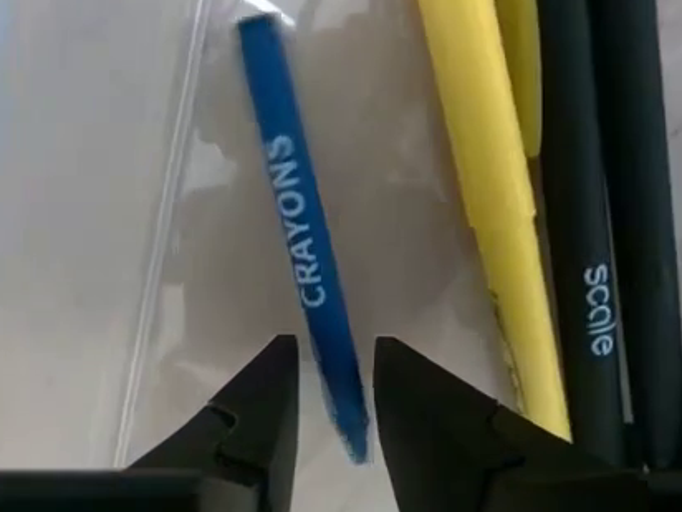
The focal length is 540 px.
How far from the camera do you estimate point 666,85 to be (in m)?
0.108

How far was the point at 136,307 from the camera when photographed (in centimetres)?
10.6

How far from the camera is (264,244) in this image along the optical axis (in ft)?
0.349

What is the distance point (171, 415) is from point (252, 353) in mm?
23

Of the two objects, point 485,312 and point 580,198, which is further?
point 485,312

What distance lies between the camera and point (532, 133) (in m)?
0.095

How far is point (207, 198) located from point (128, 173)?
1.6 cm

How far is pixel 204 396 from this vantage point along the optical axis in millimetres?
113

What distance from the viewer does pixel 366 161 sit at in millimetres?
105

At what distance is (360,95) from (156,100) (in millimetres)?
38

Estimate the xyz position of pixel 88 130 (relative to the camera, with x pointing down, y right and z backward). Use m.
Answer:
(-0.024, -0.047, -0.097)

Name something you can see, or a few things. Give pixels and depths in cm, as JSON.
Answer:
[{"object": "blue stick marked CRAYONS", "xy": [298, 212], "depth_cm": 9.3}]

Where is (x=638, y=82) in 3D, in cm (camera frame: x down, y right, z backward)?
(-2.9, 4.9, -9.3)

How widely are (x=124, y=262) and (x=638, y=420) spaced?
4.09 inches

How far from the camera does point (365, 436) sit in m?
0.107

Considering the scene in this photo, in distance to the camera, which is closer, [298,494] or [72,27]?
[72,27]

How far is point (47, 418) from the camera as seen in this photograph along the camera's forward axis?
110 mm
